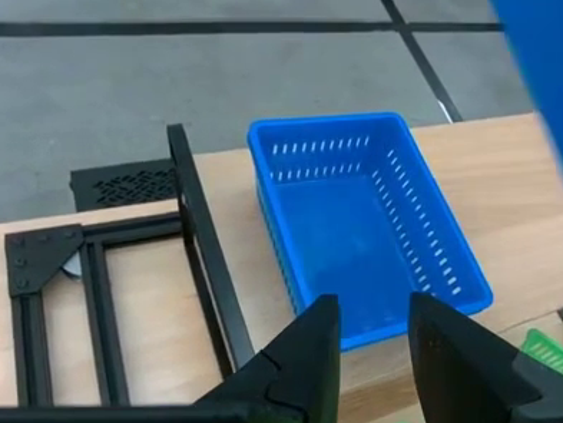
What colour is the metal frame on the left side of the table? Black.
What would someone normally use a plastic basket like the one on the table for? It's normally used for holding, sorting or carrying small items.
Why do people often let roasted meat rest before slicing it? Resting helps the meat hold on to its juices when it's cut.
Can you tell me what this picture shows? It shows an empty blue plastic basket on a light wooden surface beside a black metal frame, with dark gripper fingers in the foreground and a grey floor behind.
Is it the case that the spot at (x=237, y=366) lies farther from the camera than the spot at (x=159, y=344)? True or false? False
How far into the scene is the spot at pixel (x=363, y=222), counting from the camera in metres? 0.33m
How far into the scene is the spot at (x=419, y=23), counting from the camera in metres? 2.32m
